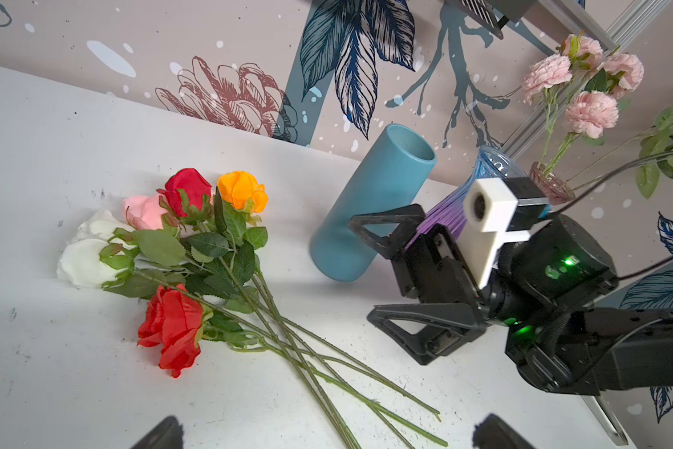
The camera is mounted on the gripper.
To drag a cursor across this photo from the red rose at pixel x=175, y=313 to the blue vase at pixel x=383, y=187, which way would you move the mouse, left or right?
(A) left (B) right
B
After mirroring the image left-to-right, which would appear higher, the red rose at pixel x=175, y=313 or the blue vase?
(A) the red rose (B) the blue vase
B
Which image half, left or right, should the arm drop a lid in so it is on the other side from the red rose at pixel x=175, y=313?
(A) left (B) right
B
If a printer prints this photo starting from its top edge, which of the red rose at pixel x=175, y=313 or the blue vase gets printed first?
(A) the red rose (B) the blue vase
B
